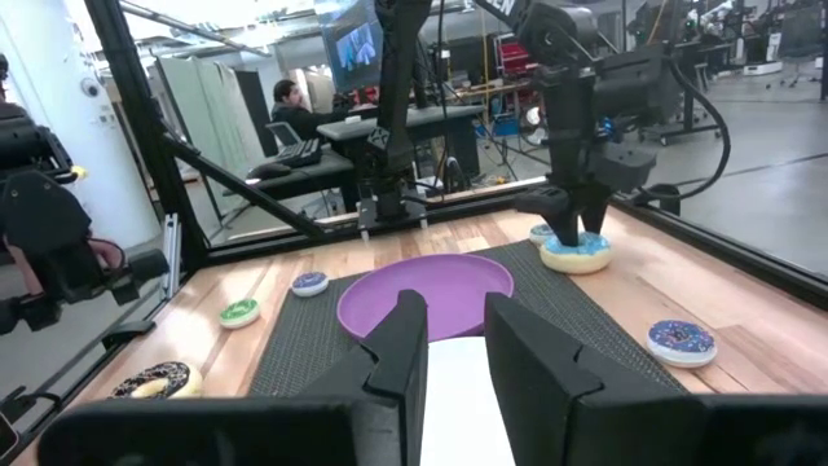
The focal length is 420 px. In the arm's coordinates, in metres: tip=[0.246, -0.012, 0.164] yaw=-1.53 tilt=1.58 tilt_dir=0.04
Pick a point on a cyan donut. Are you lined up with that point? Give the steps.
Cyan donut: at (577, 253)
Spot straight below the gripper: below the picture
Error right in the picture ≈ 0.164 m
Error up in the picture ≈ 0.369 m
Picture right, in the arm's axes = (cos(yaw), sin(yaw)) = (cos(-1.53), sin(-1.53)) = (0.041, -0.999)
Picture up, in the arm's axes = (-sin(yaw), cos(yaw)) = (0.999, 0.041)
Move = error right * picture right + error up * picture up = 0.164 * (0.041, -0.999) + 0.369 * (0.999, 0.041) = (0.375, -0.149) m
Target = tip + move = (0.246, -0.012) + (0.375, -0.149) = (0.621, -0.161) m
Distance to move = sqrt(0.375^2 + (-0.149)^2) = 0.404 m
Lined up (within 0.02 m)? 0.404 >= 0.02, so no
